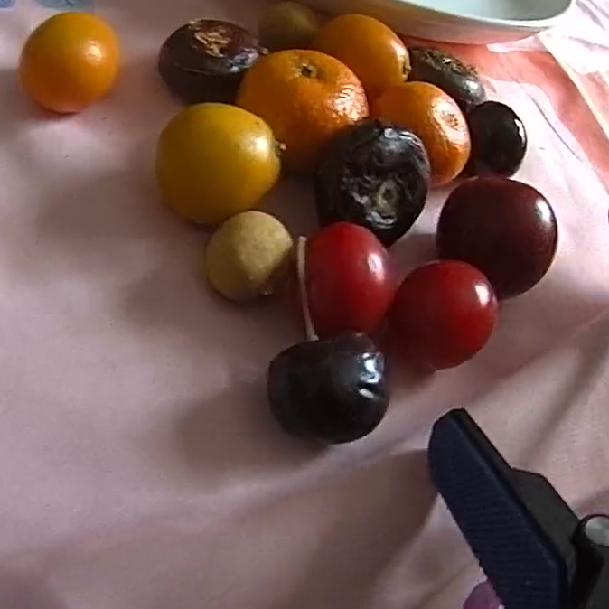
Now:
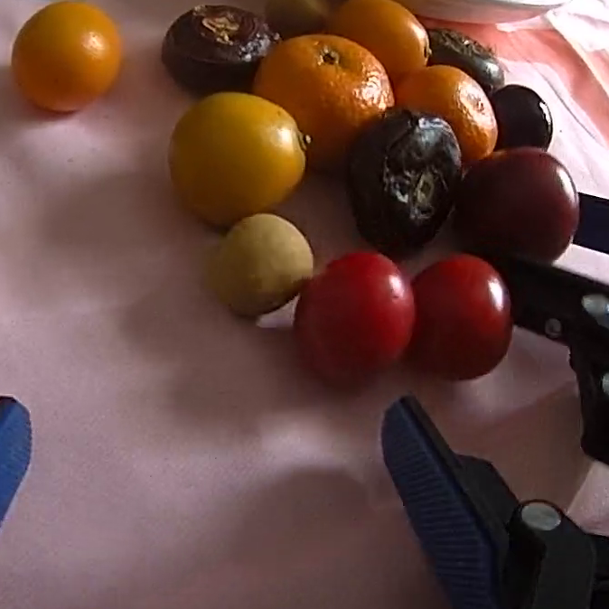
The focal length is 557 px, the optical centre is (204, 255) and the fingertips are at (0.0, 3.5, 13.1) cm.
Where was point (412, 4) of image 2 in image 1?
[398, 24]
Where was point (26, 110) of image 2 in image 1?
[31, 110]
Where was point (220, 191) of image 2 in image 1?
[200, 192]
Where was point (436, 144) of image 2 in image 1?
[402, 154]
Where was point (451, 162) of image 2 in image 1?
[417, 174]
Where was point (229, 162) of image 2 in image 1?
[208, 166]
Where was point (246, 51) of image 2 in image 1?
[233, 63]
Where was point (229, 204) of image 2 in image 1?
[208, 205]
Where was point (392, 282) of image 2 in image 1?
[370, 259]
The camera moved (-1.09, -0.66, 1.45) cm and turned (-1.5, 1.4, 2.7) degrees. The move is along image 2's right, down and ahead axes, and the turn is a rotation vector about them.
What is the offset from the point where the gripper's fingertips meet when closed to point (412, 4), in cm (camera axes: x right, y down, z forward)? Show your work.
In image 1: (398, 24)
Lens distortion: too large to triangulate
Depth ≈ 19.5 cm
Right of the camera ≈ 8.3 cm
Down from the camera ≈ -10.0 cm
From the fingertips = (right, down, depth) - fingertips = (8.3, -10.0, 19.5) - (0.0, 3.5, 13.1) = (8.3, -13.5, 6.4) cm
Between the fingers? no
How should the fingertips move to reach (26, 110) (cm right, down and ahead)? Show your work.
In image 1: (31, 110)
Lens distortion: too large to triangulate
Depth ≈ 17.3 cm
Right of the camera ≈ -5.9 cm
Down from the camera ≈ -4.8 cm
From the fingertips = (right, down, depth) - fingertips = (-5.9, -4.8, 17.3) - (0.0, 3.5, 13.1) = (-5.9, -8.3, 4.2) cm
Between the fingers? no
